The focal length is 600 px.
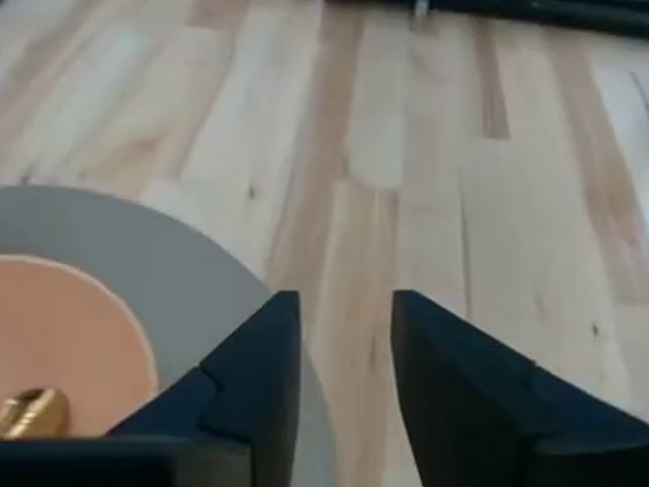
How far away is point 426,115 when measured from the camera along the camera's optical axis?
0.51m

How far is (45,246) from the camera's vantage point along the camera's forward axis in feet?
1.19

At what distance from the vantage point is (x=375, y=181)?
17.32 inches

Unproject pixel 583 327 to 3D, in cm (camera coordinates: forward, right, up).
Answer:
(36.9, 15.5, -5.0)

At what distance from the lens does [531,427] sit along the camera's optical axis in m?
0.06

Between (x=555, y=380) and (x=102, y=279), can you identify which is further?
(x=102, y=279)

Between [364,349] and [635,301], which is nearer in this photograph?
[364,349]

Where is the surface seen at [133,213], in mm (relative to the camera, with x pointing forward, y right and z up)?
(389, -127, 20)

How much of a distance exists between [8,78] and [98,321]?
32.8 cm

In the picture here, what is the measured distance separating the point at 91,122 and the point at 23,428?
0.881 ft

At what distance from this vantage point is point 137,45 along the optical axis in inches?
20.97

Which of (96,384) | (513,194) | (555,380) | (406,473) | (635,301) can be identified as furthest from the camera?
(513,194)

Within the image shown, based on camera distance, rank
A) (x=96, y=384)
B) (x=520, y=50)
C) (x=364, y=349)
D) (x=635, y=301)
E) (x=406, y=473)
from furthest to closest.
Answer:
1. (x=520, y=50)
2. (x=635, y=301)
3. (x=364, y=349)
4. (x=406, y=473)
5. (x=96, y=384)

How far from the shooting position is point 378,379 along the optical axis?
329 mm

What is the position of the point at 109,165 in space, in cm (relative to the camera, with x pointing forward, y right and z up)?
(42.0, -15.5, 5.6)

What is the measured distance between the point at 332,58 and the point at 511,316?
0.30 metres

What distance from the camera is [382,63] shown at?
1.820 feet

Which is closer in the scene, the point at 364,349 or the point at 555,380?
the point at 555,380

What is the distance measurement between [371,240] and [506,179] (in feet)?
0.43

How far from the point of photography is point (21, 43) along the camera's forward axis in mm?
517

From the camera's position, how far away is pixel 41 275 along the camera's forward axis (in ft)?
0.84

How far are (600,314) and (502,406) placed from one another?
1.140 feet

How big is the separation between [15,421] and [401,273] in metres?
0.23
